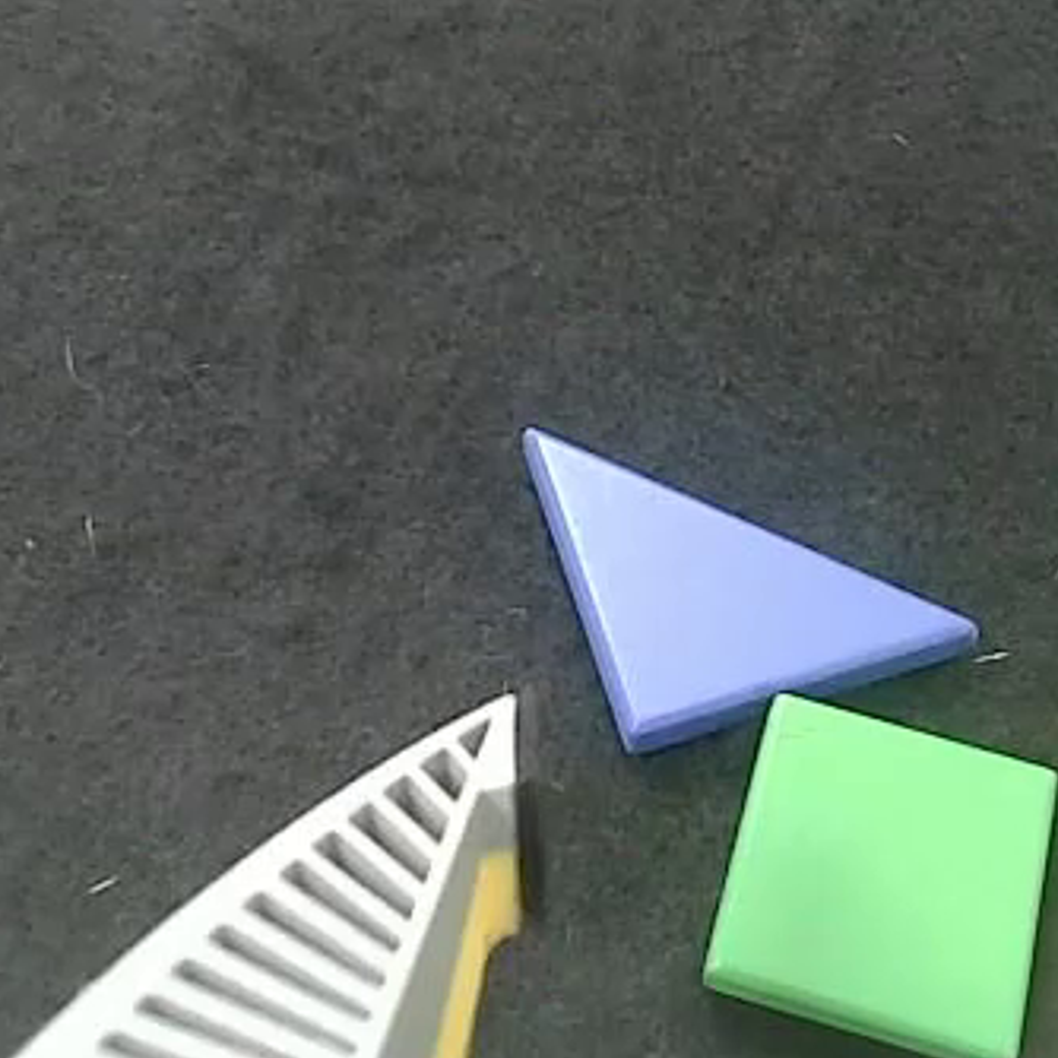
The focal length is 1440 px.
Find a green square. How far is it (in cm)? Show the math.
Pixel: (888, 860)
Edges: (737, 841), (1036, 924)
Size in pixels = √((1036 - 737)² + (924 - 841)²) = 310 px
Actual size ≈ 3.4 cm
Distance from the camera = focal length · actual size / size in pixels = 1440 · 3.4 / 310 = 15.8 cm
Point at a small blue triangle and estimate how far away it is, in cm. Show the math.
Pixel: (714, 616)
Edges: (658, 745), (754, 527)
Size in pixels = √((754 - 658)² + (745 - 527)²) = 238 px
Actual size ≈ 3.1 cm
Distance from the camera = focal length · actual size / size in pixels = 1440 · 3.1 / 238 = 18.8 cm
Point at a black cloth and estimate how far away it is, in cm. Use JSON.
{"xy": [191, 140], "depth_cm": 23.2}
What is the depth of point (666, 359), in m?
0.21
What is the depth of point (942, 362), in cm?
21.2
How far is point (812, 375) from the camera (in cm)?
21.1
